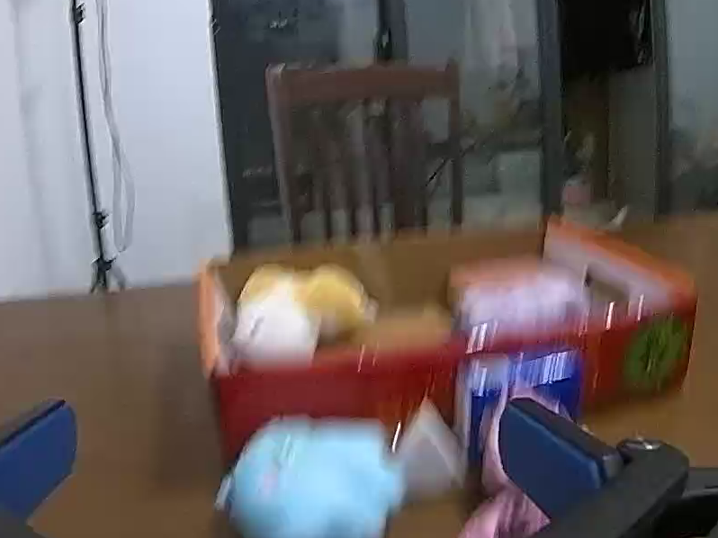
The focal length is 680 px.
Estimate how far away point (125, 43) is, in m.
1.91
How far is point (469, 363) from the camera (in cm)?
37.4
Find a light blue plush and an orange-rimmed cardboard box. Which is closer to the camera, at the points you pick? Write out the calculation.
Light blue plush: at (309, 494), depth ≈ 30.2 cm
Orange-rimmed cardboard box: at (634, 347), depth ≈ 39.6 cm
Depths: 30.2 < 39.6
Closer: light blue plush
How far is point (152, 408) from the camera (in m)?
0.47
